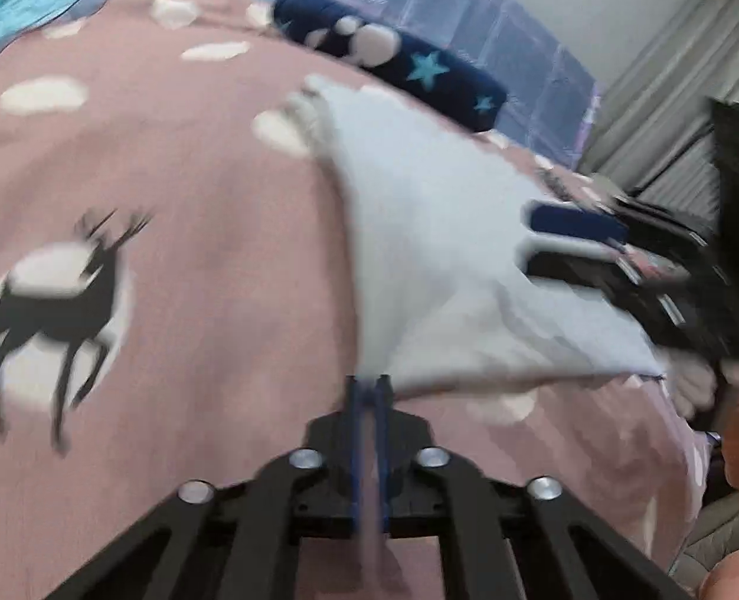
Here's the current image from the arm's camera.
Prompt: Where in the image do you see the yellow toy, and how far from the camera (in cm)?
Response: Not in this picture.

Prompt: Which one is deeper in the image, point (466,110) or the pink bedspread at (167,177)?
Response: Point (466,110).

